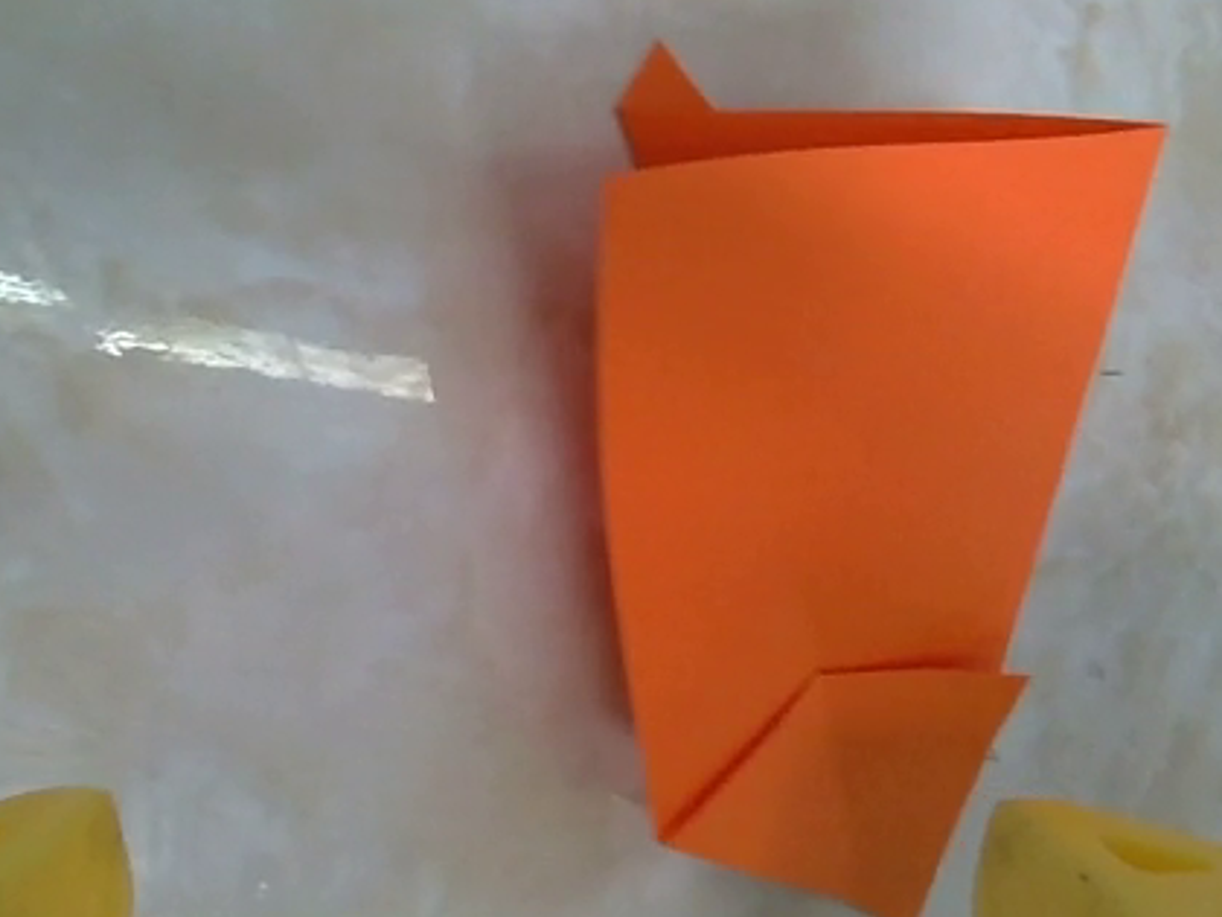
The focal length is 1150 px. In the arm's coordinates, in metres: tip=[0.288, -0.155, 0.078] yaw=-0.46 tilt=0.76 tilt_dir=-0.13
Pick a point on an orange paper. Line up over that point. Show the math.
Orange paper: pixel (851, 304)
Going straight down, the gripper lands at: (204, 618)
Error right in the picture ≈ 0.071 m
Error up in the picture ≈ 0.037 m
Picture right, in the arm's axes = (cos(yaw), sin(yaw)) = (cos(-0.46), sin(-0.46)) = (0.896, -0.444)
Picture up, in the arm's axes = (-sin(yaw), cos(yaw)) = (0.444, 0.896)
Move = error right · picture right + error up · picture up = 0.071 · (0.896, -0.444) + 0.037 · (0.444, 0.896) = (0.080, 0.002) m
Goal = tip + move = (0.288, -0.155) + (0.080, 0.002) = (0.368, -0.153) m
Length of the move = √(0.080² + 0.002²) = 0.080 m
Lined up already (within 0.02 m)? 0.080 ≥ 0.02, so no
